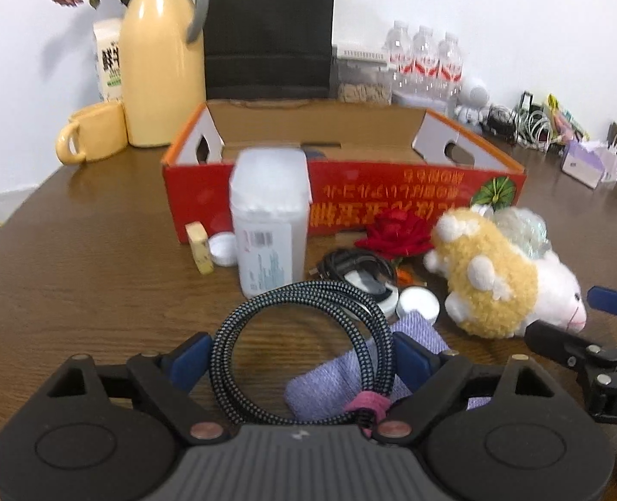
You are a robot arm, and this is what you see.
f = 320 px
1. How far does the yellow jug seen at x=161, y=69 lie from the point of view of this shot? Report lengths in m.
About 0.376 m
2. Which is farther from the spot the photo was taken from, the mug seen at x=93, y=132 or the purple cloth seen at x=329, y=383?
The mug
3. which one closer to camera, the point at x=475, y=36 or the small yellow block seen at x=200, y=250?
The small yellow block seen at x=200, y=250
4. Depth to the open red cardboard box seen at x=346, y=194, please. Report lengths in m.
About 0.243 m
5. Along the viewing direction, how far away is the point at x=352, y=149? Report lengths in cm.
About 44.6 cm
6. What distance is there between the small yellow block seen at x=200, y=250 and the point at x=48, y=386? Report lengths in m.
About 0.156 m
